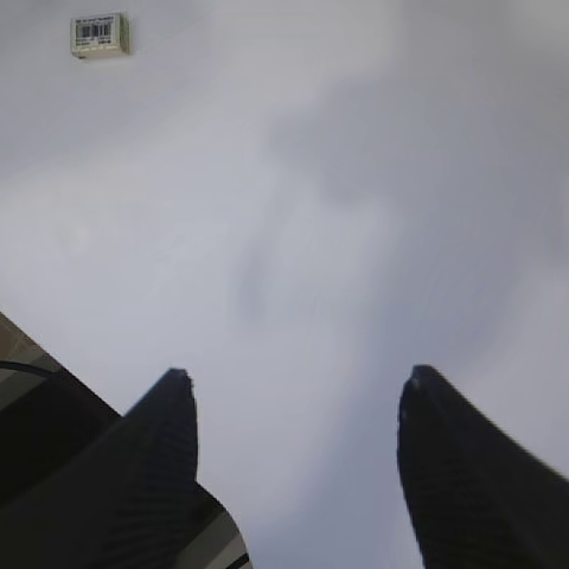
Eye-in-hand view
Sideways and up-down adjustment to point the claw at the eraser seen at (100, 34)?
1: 11.0 cm to the right, then 5.2 cm up
2: 11.0 cm to the right, then 5.2 cm down
3: 11.0 cm to the left, then 5.2 cm down
4: 11.0 cm to the left, then 5.2 cm up

4

How much more forward travel do the fingers need to be level with the eraser seen at (100, 34)?
1: 42.0 cm
2: 27.7 cm

2

